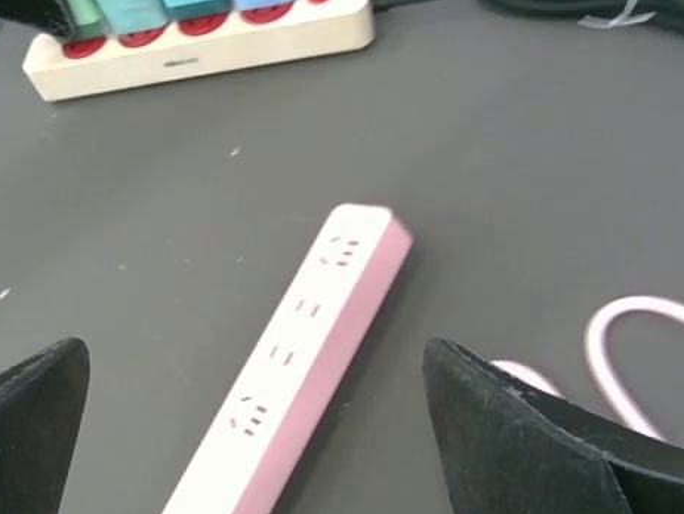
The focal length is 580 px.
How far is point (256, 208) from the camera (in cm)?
37.0
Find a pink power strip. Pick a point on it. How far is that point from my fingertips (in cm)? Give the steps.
Where the fingertips would meet: pixel (254, 355), depth ≈ 14.9 cm
Pink power strip: pixel (292, 375), depth ≈ 28.8 cm
Ahead = object depth − fingertip depth = 28.8 − 14.9 = 13.9 cm
Right of the fingertips ≈ 1.5 cm
Down from the fingertips ≈ 2.9 cm
Straight-line distance = √(ahead² + right² + down²) = √(13.9² + 1.5² + 2.9²) = 14.3 cm
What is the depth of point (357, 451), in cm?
30.6
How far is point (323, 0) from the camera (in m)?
0.371
